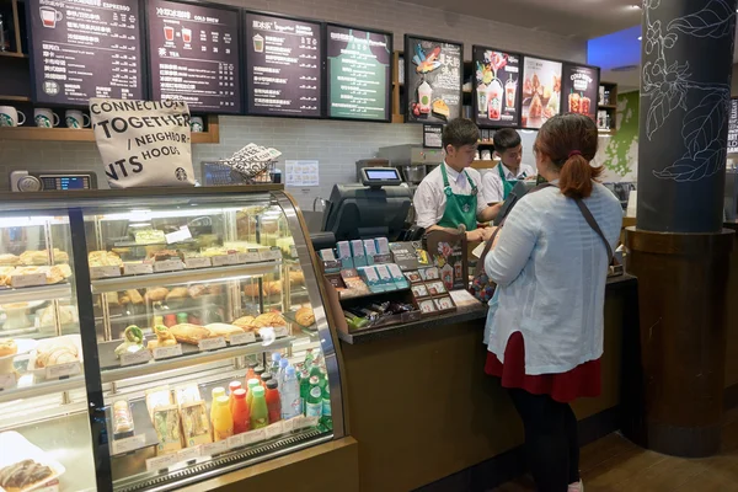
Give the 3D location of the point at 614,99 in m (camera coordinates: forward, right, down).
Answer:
(7.18, 3.17, -1.90)

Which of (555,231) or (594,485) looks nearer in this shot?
(555,231)

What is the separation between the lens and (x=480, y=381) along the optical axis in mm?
2506

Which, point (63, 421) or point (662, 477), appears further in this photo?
point (662, 477)

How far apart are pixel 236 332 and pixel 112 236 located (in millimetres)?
617

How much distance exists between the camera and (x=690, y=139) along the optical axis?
279cm

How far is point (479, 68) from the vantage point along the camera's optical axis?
5.63m

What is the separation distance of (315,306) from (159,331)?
1.92ft

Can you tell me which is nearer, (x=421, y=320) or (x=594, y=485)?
(x=421, y=320)

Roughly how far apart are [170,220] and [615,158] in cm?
1255

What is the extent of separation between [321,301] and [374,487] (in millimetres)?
802

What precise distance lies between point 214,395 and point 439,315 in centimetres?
94

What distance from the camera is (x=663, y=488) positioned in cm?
268

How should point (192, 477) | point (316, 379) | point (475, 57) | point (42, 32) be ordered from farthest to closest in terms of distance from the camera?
point (475, 57)
point (42, 32)
point (316, 379)
point (192, 477)

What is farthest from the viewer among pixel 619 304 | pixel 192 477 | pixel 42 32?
pixel 42 32

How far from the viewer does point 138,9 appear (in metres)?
4.00

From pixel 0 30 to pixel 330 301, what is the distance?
328 cm

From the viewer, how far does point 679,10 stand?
273cm

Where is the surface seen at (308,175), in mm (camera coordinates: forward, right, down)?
(5465, -599, -696)

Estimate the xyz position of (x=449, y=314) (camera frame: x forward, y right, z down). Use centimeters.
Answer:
(235, 34, 29)

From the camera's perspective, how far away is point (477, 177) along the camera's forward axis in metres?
3.51

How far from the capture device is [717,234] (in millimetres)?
2869

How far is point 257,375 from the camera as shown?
230 cm
